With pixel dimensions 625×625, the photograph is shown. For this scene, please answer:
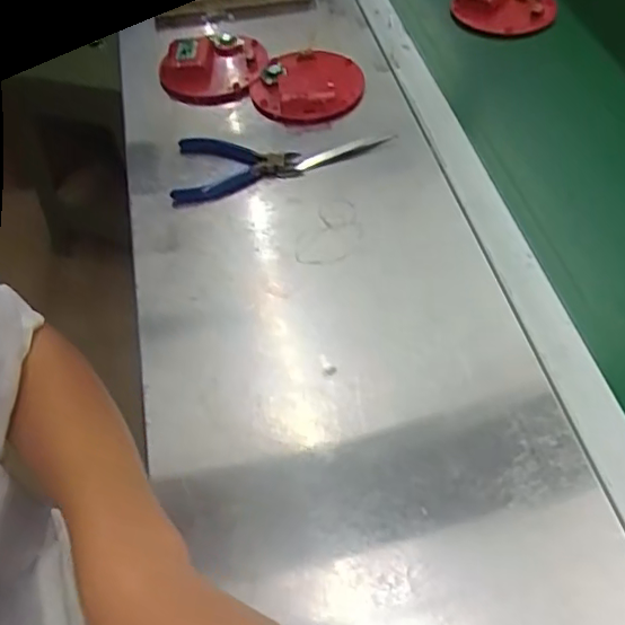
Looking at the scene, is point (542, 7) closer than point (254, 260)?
No

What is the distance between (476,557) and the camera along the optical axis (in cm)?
41.6

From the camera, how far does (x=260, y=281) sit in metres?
0.556

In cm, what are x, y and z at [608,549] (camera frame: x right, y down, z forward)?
(18.3, 14.7, 41.2)

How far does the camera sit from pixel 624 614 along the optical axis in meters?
0.392

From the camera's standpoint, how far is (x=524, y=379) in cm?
50.7

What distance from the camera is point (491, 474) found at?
1.469 ft

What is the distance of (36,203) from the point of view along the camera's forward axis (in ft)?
4.692

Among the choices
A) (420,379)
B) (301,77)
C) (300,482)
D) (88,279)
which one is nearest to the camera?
(300,482)

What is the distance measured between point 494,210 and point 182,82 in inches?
14.12

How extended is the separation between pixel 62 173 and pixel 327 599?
105.3cm

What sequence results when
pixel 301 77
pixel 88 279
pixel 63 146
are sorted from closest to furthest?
1. pixel 301 77
2. pixel 63 146
3. pixel 88 279

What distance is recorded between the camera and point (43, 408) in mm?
402

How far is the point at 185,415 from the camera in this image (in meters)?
0.487

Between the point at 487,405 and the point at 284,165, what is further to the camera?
the point at 284,165

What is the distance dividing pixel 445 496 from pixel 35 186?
1.254 m

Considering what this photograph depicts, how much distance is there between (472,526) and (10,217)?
51.48 inches

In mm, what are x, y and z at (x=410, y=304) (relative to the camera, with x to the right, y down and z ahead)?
(83, -7, 565)

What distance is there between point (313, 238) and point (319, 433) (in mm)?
180

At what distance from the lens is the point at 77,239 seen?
1424 millimetres

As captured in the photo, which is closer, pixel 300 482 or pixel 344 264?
pixel 300 482

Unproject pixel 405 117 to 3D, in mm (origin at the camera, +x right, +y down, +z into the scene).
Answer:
(95, -198, 678)

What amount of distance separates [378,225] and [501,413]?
207 millimetres
